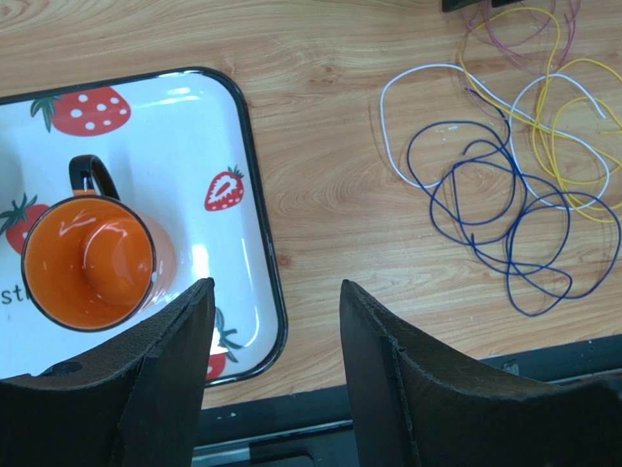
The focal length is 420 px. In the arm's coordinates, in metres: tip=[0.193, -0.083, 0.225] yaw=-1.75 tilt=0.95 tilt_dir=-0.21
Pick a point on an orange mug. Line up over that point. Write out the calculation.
Orange mug: pixel (99, 251)
Going straight down, the gripper lands at: (265, 278)
Offset right in the picture ≈ -0.140 m
Offset up in the picture ≈ 0.020 m
Picture right, in the arm's axes = (cos(yaw), sin(yaw)) = (cos(-1.75), sin(-1.75)) = (-0.178, -0.984)
Picture up, in the arm's axes = (-sin(yaw), cos(yaw)) = (0.984, -0.178)
Move = offset right * picture right + offset up * picture up = -0.140 * (-0.178, -0.984) + 0.020 * (0.984, -0.178) = (0.045, 0.134) m
New position = tip + move = (0.193, -0.083) + (0.045, 0.134) = (0.238, 0.051) m
Length of the move = sqrt(0.045^2 + 0.134^2) = 0.141 m
Already lined up (within 0.02 m)? 0.141 >= 0.02, so no
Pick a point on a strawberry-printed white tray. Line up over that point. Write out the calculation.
Strawberry-printed white tray: pixel (162, 124)
Going straight down, the gripper lands at: (265, 278)
Offset right in the picture ≈ -0.092 m
Offset up in the picture ≈ 0.132 m
Picture right, in the arm's axes = (cos(yaw), sin(yaw)) = (cos(-1.75), sin(-1.75)) = (-0.178, -0.984)
Picture up, in the arm's axes = (-sin(yaw), cos(yaw)) = (0.984, -0.178)
Move = offset right * picture right + offset up * picture up = -0.092 * (-0.178, -0.984) + 0.132 * (0.984, -0.178) = (0.146, 0.067) m
New position = tip + move = (0.193, -0.083) + (0.146, 0.067) = (0.339, -0.016) m
Length of the move = sqrt(0.146^2 + 0.067^2) = 0.161 m
Already lined up (within 0.02 m)? 0.161 >= 0.02, so no
